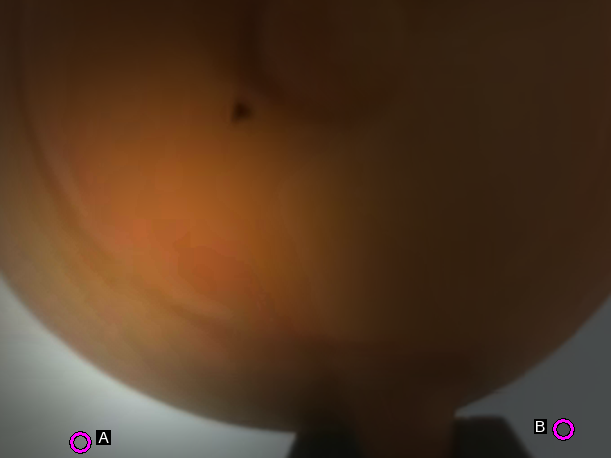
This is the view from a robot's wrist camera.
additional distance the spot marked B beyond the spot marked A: 2.2 in
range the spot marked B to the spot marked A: 5.3 in
